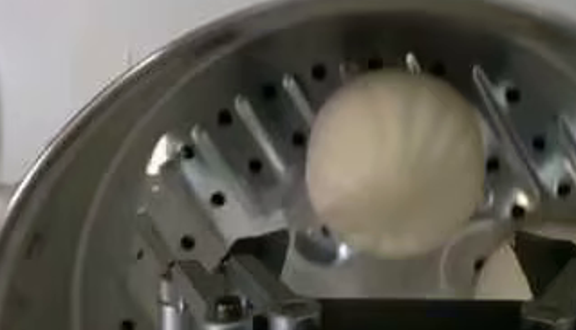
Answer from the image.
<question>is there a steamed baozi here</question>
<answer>yep</answer>
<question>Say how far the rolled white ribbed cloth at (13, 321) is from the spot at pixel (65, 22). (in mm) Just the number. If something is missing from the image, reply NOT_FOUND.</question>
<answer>NOT_FOUND</answer>
